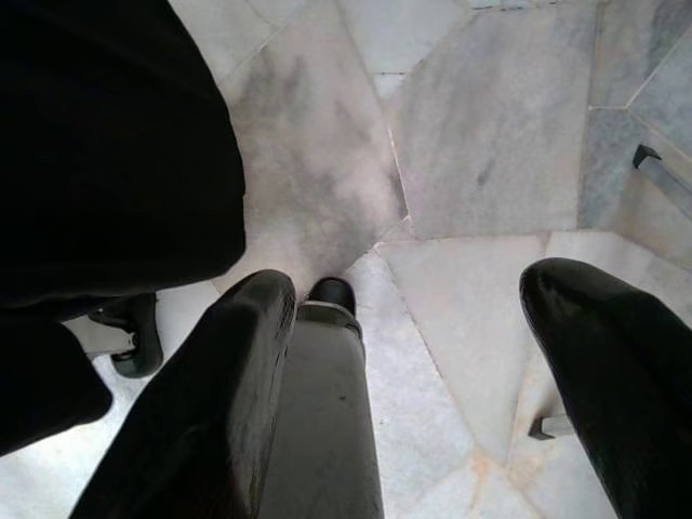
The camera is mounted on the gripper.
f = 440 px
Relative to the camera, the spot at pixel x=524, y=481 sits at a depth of sixty-four centimetres.
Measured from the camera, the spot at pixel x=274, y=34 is sixty-one centimetres away.
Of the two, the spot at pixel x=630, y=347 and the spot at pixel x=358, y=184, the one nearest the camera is the spot at pixel x=630, y=347.
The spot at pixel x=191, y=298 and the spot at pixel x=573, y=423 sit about sixty-one centimetres from each other.
